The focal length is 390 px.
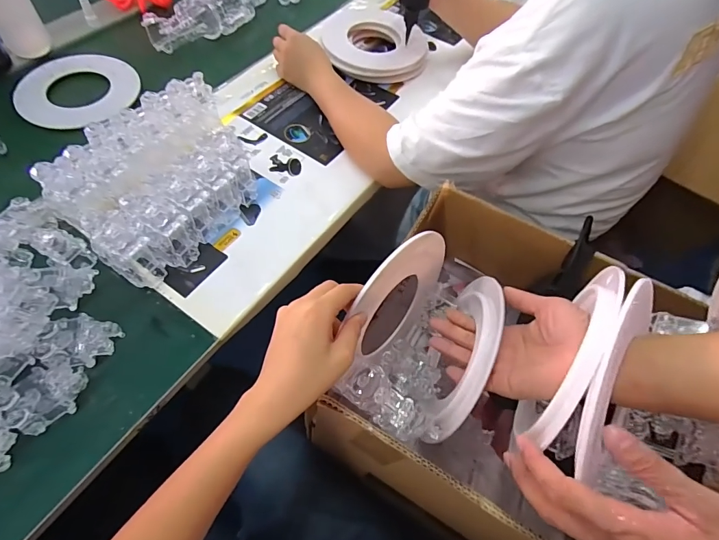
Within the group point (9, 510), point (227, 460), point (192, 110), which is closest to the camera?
point (227, 460)

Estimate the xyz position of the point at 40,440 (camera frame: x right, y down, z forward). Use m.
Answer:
(-0.327, 0.174, 0.369)

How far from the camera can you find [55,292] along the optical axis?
1.334 feet

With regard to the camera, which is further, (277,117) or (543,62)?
(277,117)

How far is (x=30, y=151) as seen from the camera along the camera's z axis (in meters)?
0.579

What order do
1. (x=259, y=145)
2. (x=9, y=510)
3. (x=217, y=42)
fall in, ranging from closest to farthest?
1. (x=9, y=510)
2. (x=259, y=145)
3. (x=217, y=42)

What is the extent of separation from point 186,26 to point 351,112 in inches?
14.46

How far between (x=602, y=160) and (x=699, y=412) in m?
0.352

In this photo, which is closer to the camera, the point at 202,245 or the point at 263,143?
the point at 202,245

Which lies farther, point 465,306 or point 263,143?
point 263,143

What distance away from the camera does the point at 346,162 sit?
24.57 inches

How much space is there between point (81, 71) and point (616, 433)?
0.885m

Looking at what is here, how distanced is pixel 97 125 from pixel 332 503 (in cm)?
58.1

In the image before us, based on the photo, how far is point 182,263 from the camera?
48.1 centimetres

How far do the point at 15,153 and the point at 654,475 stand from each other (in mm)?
832

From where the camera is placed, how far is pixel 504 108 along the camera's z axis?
1.509ft

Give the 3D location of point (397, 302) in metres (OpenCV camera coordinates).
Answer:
(0.055, 0.050, 0.589)

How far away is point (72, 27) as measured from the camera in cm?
69.3

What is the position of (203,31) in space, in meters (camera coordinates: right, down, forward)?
(-0.298, -0.449, 0.735)

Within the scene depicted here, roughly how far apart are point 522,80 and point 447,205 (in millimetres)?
159

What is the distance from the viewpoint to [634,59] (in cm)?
42.8

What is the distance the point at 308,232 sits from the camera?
544 millimetres

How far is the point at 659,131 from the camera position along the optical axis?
1.675ft
